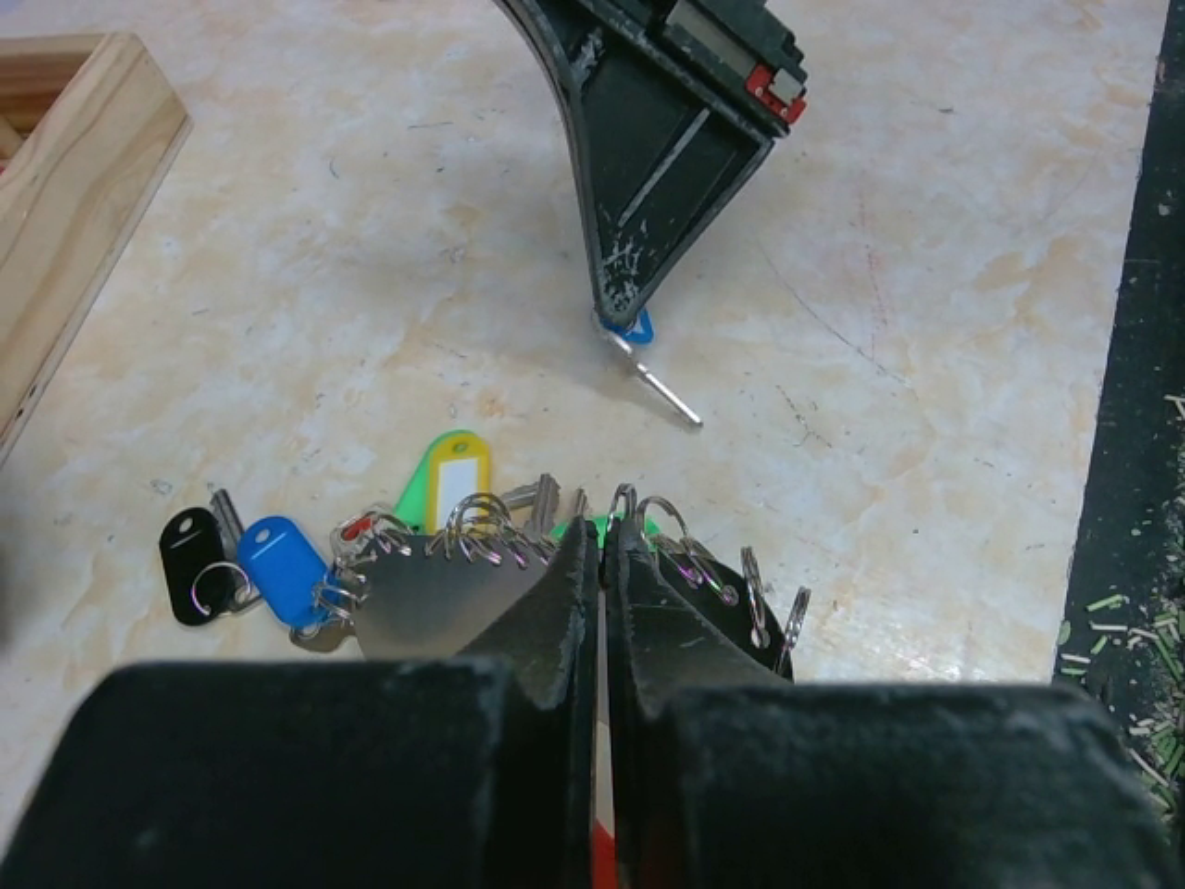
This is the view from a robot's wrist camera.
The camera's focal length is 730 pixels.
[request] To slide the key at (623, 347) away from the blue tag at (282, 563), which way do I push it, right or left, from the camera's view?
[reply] right
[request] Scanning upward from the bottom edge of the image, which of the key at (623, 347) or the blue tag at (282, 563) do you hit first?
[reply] the blue tag
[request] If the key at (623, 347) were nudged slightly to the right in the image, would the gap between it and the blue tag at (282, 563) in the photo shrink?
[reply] no
